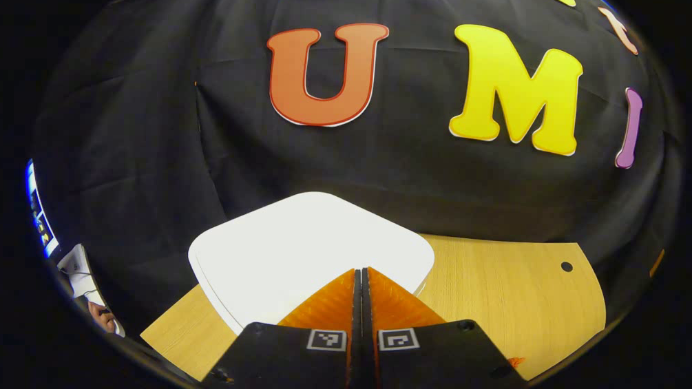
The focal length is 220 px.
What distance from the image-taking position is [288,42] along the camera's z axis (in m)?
0.40

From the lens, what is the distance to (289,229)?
0.785 feet

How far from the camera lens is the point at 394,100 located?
40.0cm

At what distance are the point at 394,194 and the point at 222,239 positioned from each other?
1.278ft

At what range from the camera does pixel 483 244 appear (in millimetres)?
520

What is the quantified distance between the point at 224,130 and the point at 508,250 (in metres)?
0.93

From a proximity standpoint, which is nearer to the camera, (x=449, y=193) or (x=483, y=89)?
(x=483, y=89)

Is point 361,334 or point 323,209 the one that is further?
point 323,209

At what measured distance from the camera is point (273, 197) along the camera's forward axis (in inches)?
26.41

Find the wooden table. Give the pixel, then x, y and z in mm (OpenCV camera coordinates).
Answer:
(511, 299), at (369, 288, 346)

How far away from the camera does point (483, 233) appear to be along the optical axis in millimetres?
510

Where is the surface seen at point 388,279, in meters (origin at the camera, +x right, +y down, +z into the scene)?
(0.027, 0.066, 0.137)

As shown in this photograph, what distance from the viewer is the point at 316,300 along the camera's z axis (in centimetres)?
11.1

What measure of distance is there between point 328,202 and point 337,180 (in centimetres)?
25.6

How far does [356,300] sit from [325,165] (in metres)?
0.44

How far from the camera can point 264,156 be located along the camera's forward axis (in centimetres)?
57.2

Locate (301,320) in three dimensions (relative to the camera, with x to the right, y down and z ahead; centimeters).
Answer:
(-2.3, 7.0, 9.0)

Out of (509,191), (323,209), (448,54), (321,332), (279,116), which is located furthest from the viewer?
(279,116)
